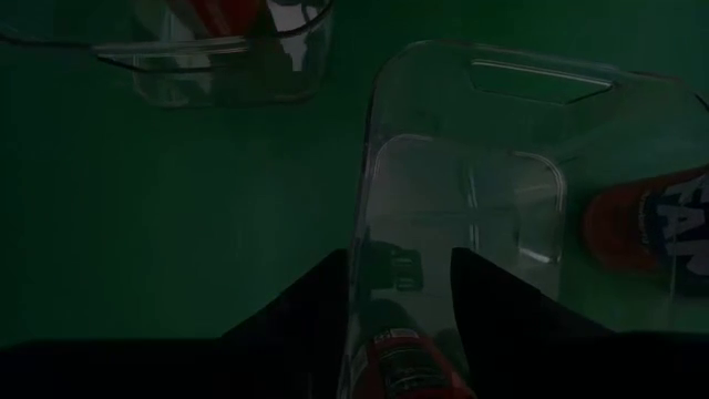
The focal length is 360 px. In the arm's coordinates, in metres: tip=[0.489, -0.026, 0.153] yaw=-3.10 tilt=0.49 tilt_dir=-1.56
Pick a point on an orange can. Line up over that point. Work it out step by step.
Orange can: at (654, 222)
Where the gripper would land: (368, 255)
Error right in the picture ~ 0.165 m
Error up in the picture ~ 0.020 m
Picture right, in the arm's axes = (cos(yaw), sin(yaw)) = (cos(-3.10), sin(-3.10)) = (-0.999, -0.042)
Picture up, in the arm's axes = (-sin(yaw), cos(yaw)) = (0.042, -0.999)
Move = error right * picture right + error up * picture up = 0.165 * (-0.999, -0.042) + 0.020 * (0.042, -0.999) = (-0.164, -0.027) m
Target = tip + move = (0.489, -0.026) + (-0.164, -0.027) = (0.325, -0.053) m
Length of the move = sqrt((-0.164)**2 + (-0.027)**2) = 0.166 m
Lined up to begin with (within 0.02 m)? 0.166 >= 0.02, so no
